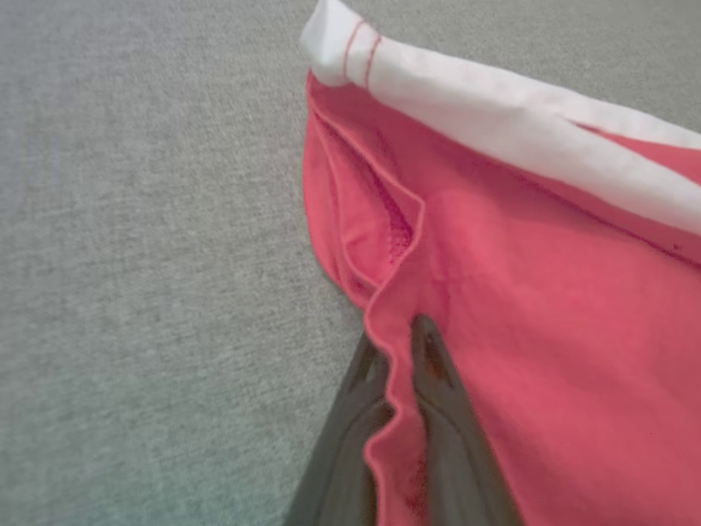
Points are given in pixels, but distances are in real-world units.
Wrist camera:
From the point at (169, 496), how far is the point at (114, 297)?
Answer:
roughly 4.8 centimeters
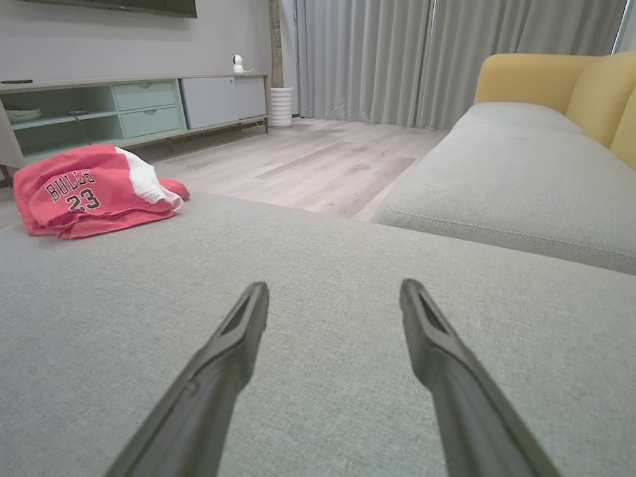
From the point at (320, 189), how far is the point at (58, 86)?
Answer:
roughly 139.4 centimeters
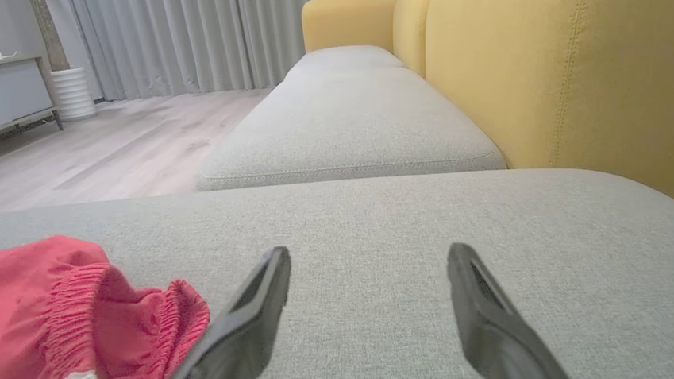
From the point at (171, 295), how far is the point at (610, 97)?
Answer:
roughly 60.0 centimeters
